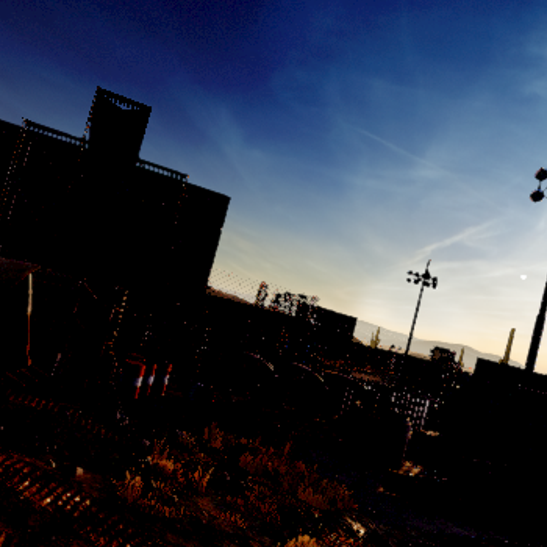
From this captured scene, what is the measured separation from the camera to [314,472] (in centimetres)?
986

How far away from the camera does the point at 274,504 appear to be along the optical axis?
27.1ft

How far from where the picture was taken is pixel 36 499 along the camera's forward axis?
20.0ft

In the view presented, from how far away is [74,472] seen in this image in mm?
7016

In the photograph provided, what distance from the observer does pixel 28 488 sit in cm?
626

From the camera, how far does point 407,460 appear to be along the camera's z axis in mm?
14405

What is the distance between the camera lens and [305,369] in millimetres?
15719

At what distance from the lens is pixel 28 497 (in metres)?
6.04

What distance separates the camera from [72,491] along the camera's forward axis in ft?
21.5
